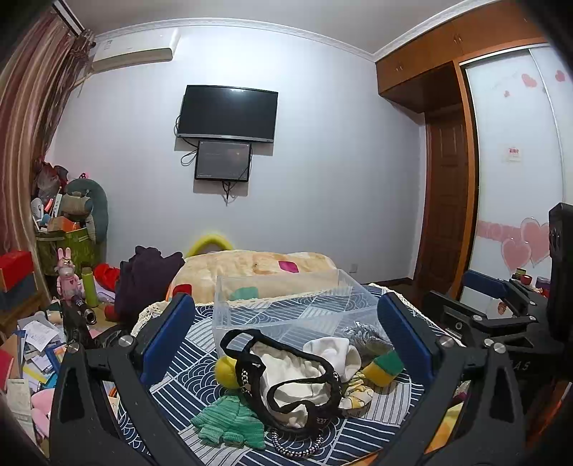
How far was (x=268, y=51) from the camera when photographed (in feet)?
4.79

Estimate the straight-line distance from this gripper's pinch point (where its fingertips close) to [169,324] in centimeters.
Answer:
7.2

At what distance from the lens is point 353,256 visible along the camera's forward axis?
2026 millimetres

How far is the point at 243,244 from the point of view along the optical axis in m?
1.70

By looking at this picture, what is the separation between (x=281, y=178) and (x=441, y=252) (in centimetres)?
176.7

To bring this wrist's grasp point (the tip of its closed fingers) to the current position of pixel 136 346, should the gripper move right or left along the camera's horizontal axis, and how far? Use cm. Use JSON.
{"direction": "left", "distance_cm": 5.8}

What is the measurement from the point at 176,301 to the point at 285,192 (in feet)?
5.47

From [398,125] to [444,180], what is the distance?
766 millimetres

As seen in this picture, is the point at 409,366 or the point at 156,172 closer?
the point at 409,366

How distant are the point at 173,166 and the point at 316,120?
1217 millimetres

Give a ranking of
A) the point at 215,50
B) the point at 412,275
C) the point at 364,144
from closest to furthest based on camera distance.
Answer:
1. the point at 215,50
2. the point at 364,144
3. the point at 412,275

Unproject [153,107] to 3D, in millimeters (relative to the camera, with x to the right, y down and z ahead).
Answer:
(-1047, -984, 1292)

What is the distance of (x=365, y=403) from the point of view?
0.596 feet

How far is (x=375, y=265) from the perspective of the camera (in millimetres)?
2138

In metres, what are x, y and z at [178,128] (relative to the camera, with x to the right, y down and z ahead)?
(-0.790, -0.754, 1.344)

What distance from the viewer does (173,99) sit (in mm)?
1330

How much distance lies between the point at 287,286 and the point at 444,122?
8.151 ft

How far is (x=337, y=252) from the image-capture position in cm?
196.0

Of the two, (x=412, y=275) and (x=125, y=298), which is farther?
(x=412, y=275)

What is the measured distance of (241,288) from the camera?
0.42 metres

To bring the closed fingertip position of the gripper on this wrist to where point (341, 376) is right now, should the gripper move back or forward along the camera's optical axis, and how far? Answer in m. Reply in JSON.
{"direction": "forward", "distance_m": 0.076}

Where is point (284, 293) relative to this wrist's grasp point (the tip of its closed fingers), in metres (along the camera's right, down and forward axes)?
(-0.005, 0.094, 0.319)

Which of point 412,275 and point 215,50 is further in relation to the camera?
point 412,275

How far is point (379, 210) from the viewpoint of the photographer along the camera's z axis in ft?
6.65

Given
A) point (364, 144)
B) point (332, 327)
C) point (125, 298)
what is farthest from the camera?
point (364, 144)

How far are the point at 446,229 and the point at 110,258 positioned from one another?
10.211ft

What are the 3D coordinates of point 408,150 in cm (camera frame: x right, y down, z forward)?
(132.7, -89.8, 203.9)
